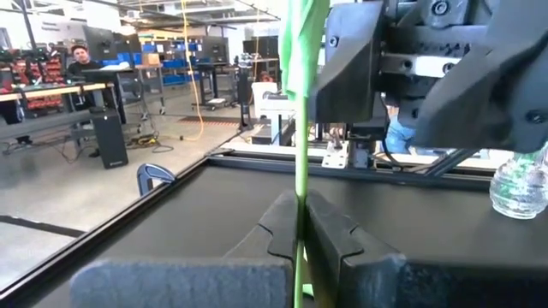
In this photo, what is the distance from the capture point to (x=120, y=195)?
2437 mm

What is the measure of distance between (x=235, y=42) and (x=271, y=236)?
5232 millimetres

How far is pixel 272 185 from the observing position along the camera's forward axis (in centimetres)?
57.1

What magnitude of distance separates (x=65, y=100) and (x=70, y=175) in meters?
0.992

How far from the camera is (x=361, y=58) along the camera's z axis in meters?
0.119

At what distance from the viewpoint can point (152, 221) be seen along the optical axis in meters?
0.452

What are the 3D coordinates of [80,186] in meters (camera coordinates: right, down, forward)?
(-1.873, 0.285, 2.631)

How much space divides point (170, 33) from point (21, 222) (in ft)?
12.591

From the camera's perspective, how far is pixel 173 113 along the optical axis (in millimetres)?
5419

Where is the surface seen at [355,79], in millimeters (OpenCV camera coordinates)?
(35, -34, 121)

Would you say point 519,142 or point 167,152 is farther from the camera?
point 167,152

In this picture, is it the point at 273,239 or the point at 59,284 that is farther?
the point at 59,284

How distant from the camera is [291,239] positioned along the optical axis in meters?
0.066

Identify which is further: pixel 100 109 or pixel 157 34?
pixel 157 34

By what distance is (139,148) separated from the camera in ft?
12.036

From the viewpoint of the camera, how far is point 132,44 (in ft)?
13.672

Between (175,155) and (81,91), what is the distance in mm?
1247

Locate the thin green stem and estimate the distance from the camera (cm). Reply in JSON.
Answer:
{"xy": [300, 202], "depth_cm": 9.4}
